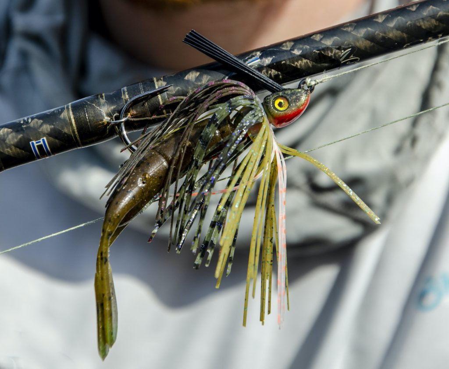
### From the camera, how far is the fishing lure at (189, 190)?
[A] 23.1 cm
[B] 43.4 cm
A

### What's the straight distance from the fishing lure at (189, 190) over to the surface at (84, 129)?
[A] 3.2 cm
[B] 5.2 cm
B

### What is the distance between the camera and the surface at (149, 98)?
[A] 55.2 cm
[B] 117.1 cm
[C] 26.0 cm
C

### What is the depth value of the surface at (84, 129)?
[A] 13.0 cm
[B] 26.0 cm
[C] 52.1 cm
B

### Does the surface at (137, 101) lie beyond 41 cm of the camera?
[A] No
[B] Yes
A

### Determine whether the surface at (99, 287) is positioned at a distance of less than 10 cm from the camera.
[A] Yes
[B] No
B

